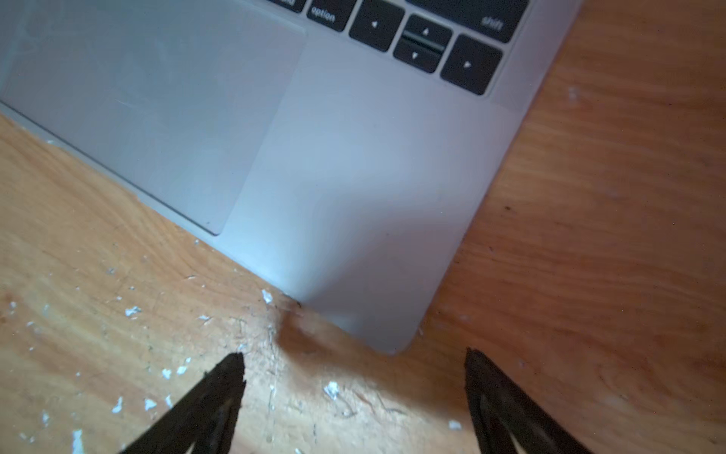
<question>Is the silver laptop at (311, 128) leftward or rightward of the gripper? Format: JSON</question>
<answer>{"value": "left"}</answer>
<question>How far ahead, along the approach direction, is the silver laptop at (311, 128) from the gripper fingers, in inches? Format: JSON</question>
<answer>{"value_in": 1.9}</answer>
